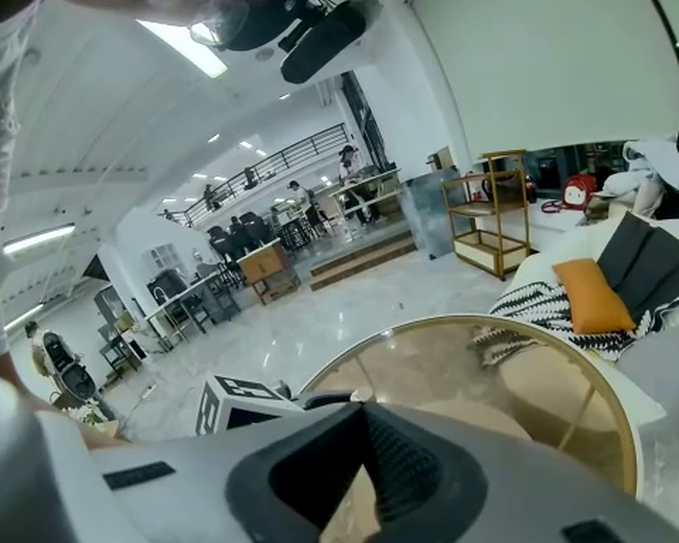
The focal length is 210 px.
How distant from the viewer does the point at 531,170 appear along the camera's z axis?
1243mm

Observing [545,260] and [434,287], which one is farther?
[434,287]

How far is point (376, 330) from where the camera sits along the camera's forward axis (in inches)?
51.11

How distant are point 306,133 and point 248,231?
2.201m

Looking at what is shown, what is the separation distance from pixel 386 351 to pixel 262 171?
14.615ft

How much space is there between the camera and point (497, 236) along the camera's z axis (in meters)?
1.406

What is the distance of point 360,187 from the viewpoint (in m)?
3.139

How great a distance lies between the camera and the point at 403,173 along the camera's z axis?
3232 millimetres

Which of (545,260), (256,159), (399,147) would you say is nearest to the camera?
(545,260)

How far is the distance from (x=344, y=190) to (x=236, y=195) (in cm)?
244.7

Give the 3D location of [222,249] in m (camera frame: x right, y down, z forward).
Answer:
(-1.986, -0.393, 3.496)

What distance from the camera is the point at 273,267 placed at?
2825 millimetres

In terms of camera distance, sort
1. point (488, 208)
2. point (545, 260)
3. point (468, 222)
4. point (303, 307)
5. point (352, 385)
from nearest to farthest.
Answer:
point (352, 385) < point (545, 260) < point (488, 208) < point (468, 222) < point (303, 307)

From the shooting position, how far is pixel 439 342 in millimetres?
446

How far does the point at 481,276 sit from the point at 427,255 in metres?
0.730

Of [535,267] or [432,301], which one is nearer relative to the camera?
[535,267]

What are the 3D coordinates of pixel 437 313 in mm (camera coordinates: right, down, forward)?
(581, 244, 1163)

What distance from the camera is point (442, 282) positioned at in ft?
4.812

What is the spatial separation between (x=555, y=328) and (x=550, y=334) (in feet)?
1.076

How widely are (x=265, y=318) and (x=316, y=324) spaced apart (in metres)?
1.012

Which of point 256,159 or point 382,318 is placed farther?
point 256,159

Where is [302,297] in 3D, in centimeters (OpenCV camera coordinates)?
(-46.1, 31.6, 259.9)

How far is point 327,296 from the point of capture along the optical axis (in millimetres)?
2236
